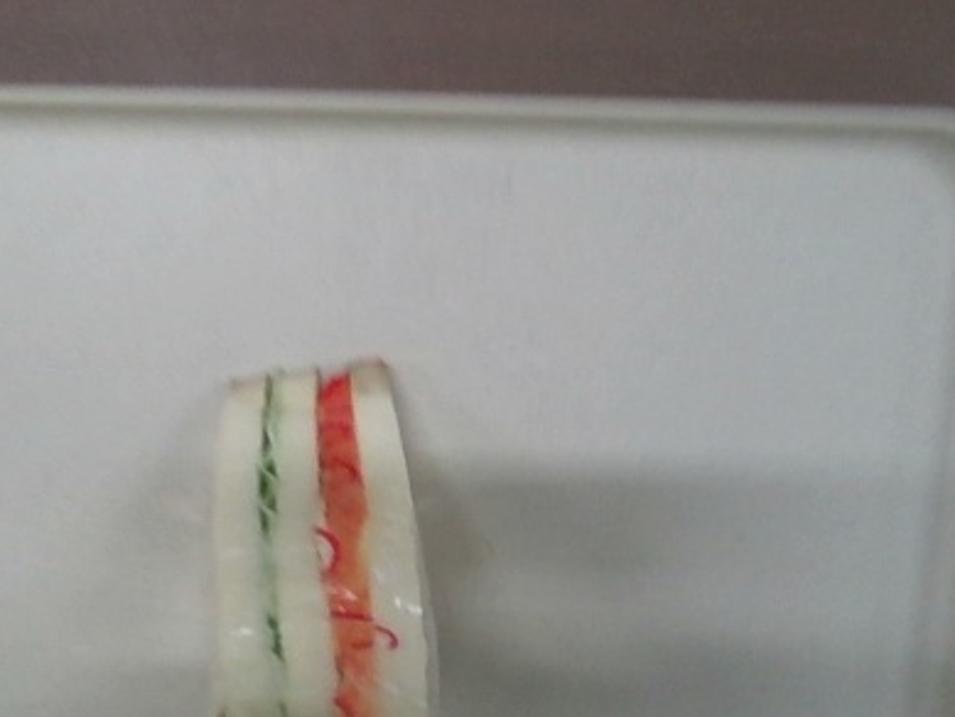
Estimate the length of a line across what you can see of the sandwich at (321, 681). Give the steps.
Physical span: about 5.1 cm
Edge pixels: (212, 680), (431, 682)
Span in pixels = sqrt((431 - 212)^2 + (682 - 680)^2) = 219 px
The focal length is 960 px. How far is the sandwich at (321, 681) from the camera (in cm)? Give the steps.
Depth = focal length * physical span / span in pixels = 960 * 5.1 / 219 = 22.4 cm
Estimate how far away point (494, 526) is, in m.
0.283
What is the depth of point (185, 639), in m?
0.288
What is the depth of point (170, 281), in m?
0.272
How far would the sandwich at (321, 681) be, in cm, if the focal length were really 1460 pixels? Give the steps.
Depth = focal length * physical span / span in pixels = 1460 * 5.1 / 219 = 34.0 cm
